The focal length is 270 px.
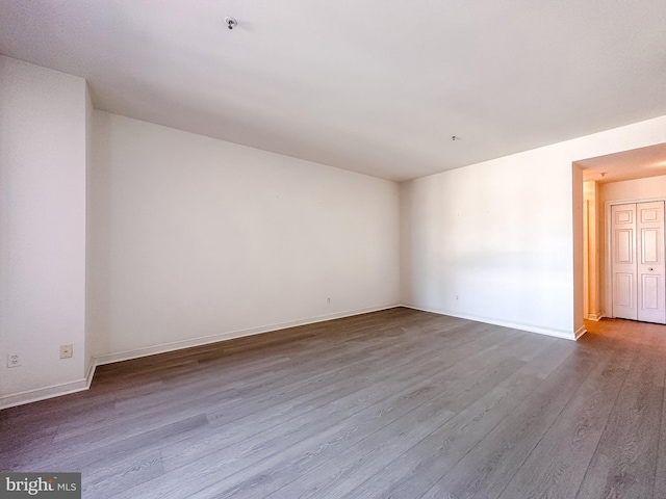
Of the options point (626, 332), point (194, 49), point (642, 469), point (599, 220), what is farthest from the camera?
point (599, 220)

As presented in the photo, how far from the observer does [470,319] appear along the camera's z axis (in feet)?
16.1

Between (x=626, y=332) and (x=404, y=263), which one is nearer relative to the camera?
(x=626, y=332)

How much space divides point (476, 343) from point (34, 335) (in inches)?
182

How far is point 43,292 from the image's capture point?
2.32m

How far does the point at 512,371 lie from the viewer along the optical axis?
2777mm

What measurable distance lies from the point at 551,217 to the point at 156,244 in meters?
5.42

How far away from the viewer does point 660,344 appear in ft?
11.8

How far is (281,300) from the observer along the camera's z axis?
4.41m

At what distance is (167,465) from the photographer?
1.56m

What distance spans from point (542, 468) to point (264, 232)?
380 centimetres

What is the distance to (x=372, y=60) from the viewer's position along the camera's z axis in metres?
2.20

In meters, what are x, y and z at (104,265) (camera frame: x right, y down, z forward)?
(-2.56, 0.18, 3.07)

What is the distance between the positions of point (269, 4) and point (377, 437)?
2854 millimetres

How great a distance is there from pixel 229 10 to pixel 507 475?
3.21 m

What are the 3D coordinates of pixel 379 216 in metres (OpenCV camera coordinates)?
(1.00, -0.71, 5.91)

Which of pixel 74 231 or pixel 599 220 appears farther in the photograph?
pixel 599 220

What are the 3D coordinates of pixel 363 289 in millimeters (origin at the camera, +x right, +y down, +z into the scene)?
(628, 819, 5590)

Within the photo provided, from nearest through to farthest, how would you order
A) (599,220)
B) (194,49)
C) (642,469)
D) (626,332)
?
(642,469), (194,49), (626,332), (599,220)

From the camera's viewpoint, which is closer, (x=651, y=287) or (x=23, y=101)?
(x=23, y=101)

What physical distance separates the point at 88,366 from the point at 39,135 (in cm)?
216

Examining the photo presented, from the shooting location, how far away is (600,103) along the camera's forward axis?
2.81m

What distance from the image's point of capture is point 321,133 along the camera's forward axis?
359 cm
